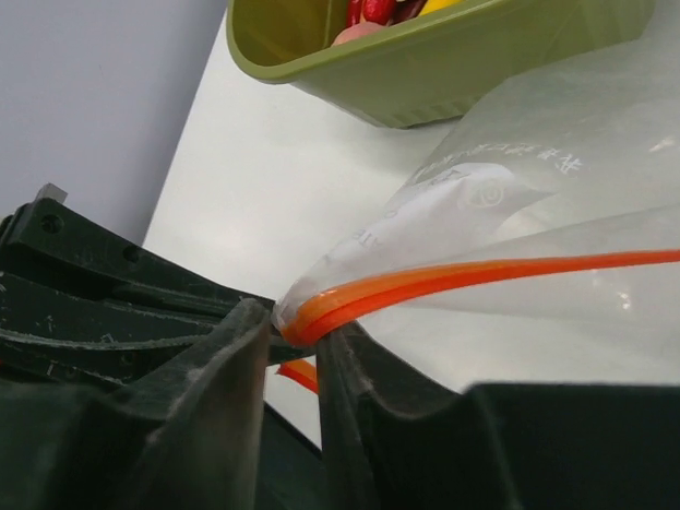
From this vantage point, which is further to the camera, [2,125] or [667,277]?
[2,125]

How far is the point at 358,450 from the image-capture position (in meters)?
0.074

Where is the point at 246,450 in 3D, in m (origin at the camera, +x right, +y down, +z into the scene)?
(-0.023, 0.048, 0.114)

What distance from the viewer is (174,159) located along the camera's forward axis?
67.8 cm

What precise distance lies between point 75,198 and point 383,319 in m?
0.496

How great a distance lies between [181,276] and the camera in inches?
7.40

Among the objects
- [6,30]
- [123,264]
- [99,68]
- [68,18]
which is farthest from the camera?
[99,68]

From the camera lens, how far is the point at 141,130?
26.65 inches

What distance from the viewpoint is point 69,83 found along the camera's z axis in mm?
588

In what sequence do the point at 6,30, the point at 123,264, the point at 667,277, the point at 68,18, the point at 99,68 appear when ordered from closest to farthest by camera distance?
1. the point at 123,264
2. the point at 667,277
3. the point at 6,30
4. the point at 68,18
5. the point at 99,68

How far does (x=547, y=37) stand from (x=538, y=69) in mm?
38

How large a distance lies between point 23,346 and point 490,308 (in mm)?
306

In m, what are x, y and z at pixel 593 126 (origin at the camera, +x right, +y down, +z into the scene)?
(0.180, -0.092, 0.350)

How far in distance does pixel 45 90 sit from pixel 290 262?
401 mm

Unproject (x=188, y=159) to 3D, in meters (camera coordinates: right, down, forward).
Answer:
(-0.216, -0.135, 0.651)

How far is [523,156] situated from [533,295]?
4.10 inches

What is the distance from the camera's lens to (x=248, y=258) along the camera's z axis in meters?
0.545

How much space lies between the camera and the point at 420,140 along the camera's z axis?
0.435 meters

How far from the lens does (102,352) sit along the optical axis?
17.3cm

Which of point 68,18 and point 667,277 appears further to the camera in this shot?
point 68,18

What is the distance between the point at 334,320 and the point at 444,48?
0.685ft

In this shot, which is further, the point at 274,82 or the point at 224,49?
the point at 224,49

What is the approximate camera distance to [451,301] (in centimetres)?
38.1
